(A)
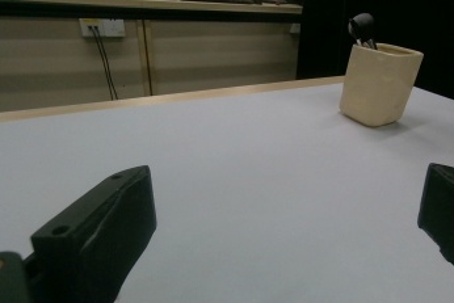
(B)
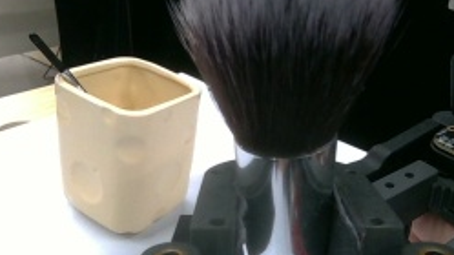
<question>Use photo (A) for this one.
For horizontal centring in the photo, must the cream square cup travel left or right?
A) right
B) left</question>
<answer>B</answer>
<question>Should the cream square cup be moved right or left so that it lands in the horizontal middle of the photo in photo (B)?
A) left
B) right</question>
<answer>B</answer>
